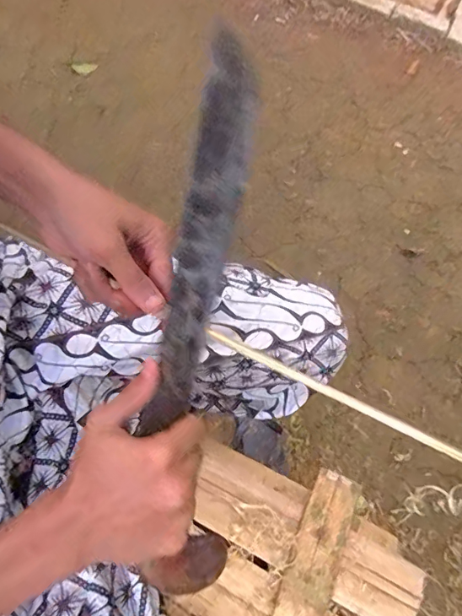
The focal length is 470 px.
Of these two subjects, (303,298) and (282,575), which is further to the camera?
(303,298)

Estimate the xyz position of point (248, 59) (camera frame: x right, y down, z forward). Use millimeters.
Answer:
(64, -924, 1756)

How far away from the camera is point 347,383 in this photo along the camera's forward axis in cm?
109.0

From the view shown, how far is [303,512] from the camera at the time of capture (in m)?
0.476

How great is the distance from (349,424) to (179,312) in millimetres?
818

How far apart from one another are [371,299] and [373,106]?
77.0 cm

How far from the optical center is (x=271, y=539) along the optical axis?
1.522ft

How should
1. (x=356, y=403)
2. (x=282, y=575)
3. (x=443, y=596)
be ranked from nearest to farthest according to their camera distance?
(x=356, y=403) → (x=282, y=575) → (x=443, y=596)

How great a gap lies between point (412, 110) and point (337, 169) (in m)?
0.393

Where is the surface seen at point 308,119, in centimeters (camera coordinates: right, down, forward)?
(24.8, -60.5, 151.4)

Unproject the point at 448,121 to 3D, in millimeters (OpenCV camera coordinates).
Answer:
(691, -594, 1501)

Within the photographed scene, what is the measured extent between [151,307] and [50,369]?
0.184 m

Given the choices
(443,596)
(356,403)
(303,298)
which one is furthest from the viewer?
(443,596)

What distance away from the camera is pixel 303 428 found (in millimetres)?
1015

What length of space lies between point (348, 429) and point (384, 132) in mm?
992

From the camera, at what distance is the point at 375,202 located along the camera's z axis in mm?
1345

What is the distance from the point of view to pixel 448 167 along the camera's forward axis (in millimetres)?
1427

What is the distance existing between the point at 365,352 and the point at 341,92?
0.967m

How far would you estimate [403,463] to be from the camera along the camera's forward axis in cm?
100.9

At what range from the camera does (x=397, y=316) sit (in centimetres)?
117.5

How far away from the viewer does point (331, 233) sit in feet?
4.189

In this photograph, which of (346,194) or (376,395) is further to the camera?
(346,194)

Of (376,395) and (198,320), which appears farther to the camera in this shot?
(376,395)
